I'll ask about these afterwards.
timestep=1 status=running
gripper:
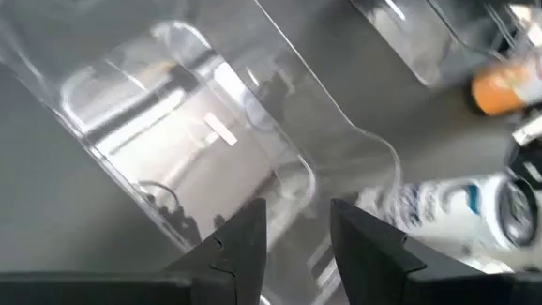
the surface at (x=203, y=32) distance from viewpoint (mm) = 303
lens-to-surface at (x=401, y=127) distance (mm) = 395
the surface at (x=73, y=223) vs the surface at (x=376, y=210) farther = surface at (x=376, y=210)
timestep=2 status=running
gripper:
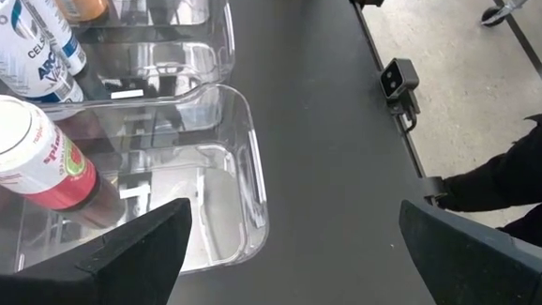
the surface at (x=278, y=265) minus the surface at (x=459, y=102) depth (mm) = -1297
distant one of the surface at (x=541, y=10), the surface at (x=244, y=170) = surface at (x=541, y=10)
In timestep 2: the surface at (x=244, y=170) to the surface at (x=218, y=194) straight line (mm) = 42
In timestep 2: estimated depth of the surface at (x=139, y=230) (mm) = 77
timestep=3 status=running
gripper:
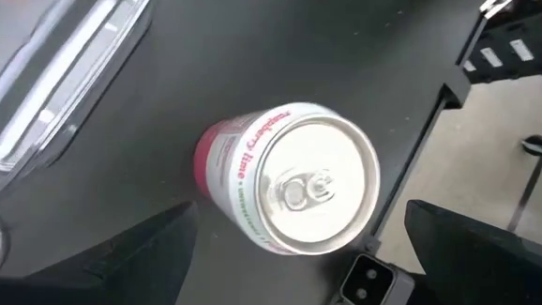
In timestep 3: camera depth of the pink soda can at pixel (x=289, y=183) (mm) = 111
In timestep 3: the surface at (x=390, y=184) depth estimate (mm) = 281
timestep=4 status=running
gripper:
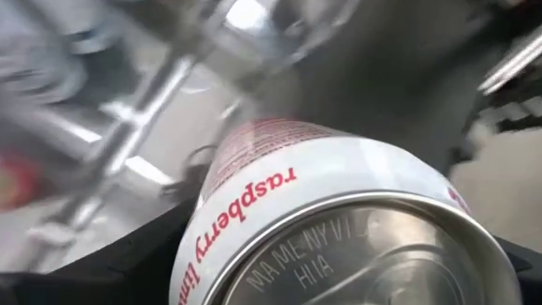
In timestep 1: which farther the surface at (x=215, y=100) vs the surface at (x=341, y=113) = surface at (x=341, y=113)
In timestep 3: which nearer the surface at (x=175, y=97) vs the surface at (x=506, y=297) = surface at (x=506, y=297)
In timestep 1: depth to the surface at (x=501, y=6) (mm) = 543
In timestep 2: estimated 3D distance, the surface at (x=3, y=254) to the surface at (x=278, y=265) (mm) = 265
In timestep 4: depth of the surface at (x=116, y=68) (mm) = 312
